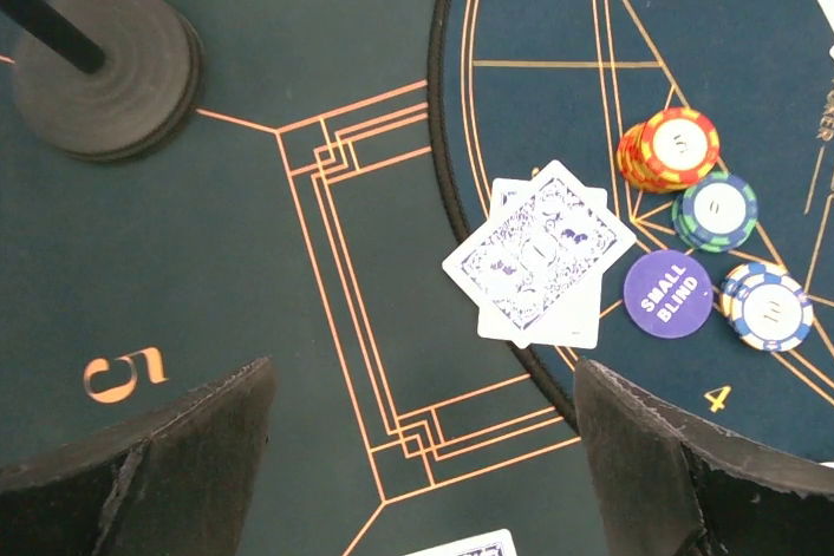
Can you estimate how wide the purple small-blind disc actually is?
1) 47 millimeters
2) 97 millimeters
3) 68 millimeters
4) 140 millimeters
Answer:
1
